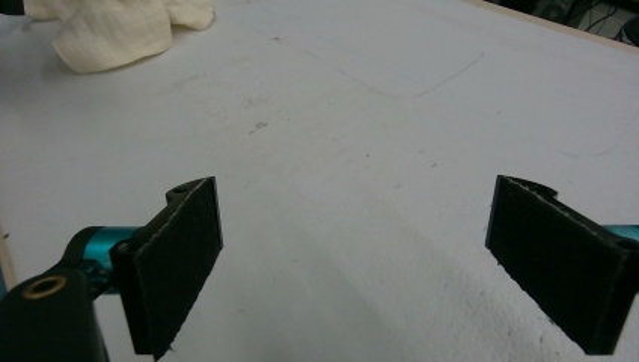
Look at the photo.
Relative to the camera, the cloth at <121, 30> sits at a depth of 296 mm.
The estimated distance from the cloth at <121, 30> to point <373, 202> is 279 mm.
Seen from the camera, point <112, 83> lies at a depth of 286 mm.
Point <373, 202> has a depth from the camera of 194 mm.
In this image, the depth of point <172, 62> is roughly 310 mm.
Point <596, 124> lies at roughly 245 mm from the camera.
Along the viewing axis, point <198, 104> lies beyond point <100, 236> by 191 mm.
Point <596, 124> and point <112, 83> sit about 395 mm from each other.
